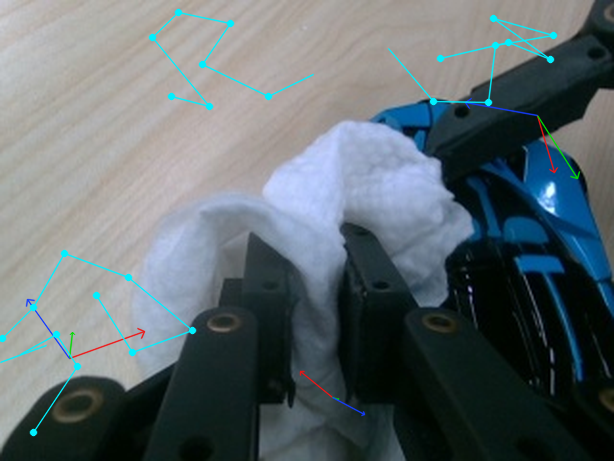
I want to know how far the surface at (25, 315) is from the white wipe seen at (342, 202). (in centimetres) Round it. Best guess: 8 cm.
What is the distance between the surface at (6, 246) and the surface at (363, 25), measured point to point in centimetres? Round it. Best guess: 15 cm.
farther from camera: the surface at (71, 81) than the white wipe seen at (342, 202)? Yes.
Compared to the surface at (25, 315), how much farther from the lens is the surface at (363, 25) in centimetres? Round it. The surface at (363, 25) sits 7 cm further back.
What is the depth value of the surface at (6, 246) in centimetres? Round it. 10 cm from the camera.
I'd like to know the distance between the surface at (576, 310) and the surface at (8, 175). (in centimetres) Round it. My estimate is 14 cm.
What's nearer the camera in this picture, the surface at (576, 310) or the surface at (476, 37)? It looks like the surface at (576, 310) is nearer.
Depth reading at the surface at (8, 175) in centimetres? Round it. I'd estimate 10 cm.
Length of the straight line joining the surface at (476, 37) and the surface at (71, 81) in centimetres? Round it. That's roughly 16 cm.
